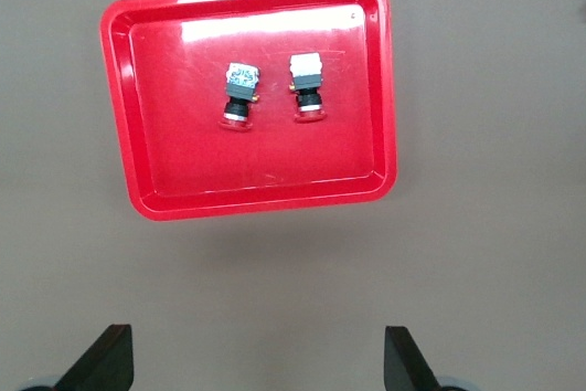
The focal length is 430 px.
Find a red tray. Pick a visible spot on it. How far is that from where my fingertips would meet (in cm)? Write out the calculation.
Where the fingertips would meet: at (260, 335), depth ≈ 16.4 cm
Red tray: at (169, 44), depth ≈ 51.3 cm
Ahead = object depth - fingertip depth = 51.3 - 16.4 = 34.9 cm
Right of the fingertips ≈ -13.1 cm
Down from the fingertips ≈ -21.7 cm
Distance = √(ahead² + right² + down²) = √(34.9² + (-13.1)² + (-21.7)²) = 43.1 cm
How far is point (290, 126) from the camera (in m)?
0.538
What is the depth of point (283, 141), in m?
0.542
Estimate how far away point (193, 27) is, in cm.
50.9
